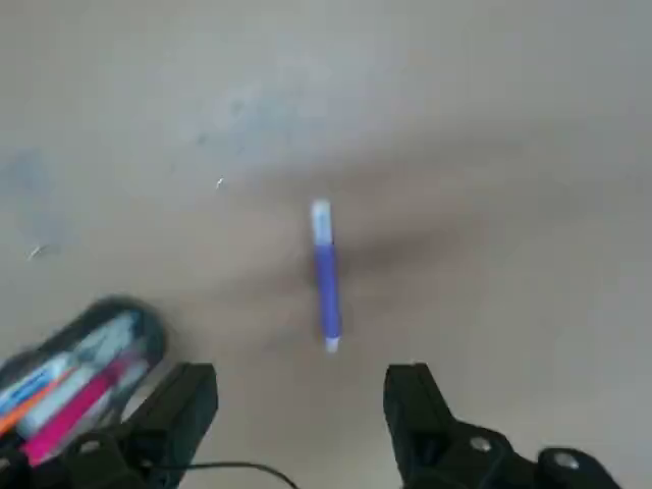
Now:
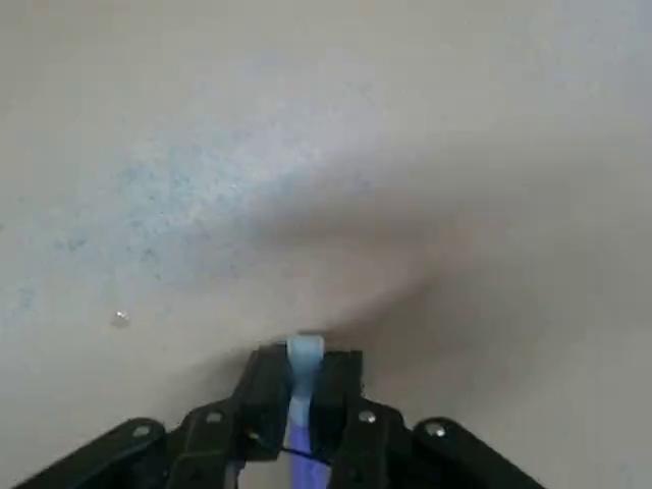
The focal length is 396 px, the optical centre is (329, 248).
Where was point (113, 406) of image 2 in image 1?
[211, 235]
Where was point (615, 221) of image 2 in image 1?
[490, 172]
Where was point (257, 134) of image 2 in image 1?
[309, 98]
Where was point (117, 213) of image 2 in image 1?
[228, 130]
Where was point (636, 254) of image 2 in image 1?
[498, 191]
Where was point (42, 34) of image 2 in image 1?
[201, 25]
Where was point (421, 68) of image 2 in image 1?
[401, 74]
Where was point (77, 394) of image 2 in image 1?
[193, 226]
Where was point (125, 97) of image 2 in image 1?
[241, 66]
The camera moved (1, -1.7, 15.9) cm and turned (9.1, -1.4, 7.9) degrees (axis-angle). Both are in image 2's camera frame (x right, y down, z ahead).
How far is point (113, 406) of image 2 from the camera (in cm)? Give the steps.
Same point in image 1: (211, 235)
Lens distortion: small
With the camera's turn undone = (211, 235) rotated by (-9.1, 1.4, -7.9) degrees = (224, 314)
Disparity in x = 224 - 113 = 111 px
Pixels from centre = 224 - 329 = -105 px
Depth = (focal length * move right - pixels from centre * move ahead) / disparity = (396 * 1 - (-105) * 15.9) / 111 = (396 - (-1669.5)) / 111 = 2065.5 / 111 = 18.6 cm
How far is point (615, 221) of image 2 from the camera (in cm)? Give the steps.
Same point in image 1: (490, 172)
Lens distortion: small
With the camera's turn undone = (490, 172) rotated by (-9.1, 1.4, -7.9) degrees = (490, 214)
Disparity in x = 490 - 615 = -125 px
Pixels from centre = 490 - 329 = 161 px
Depth = (focal length * move right - pixels from centre * move ahead) / disparity = (396 * 1 - 161 * 15.9) / (-125) = (396 - 2559.9) / (-125) = -2163.9 / (-125) = 17.3 cm
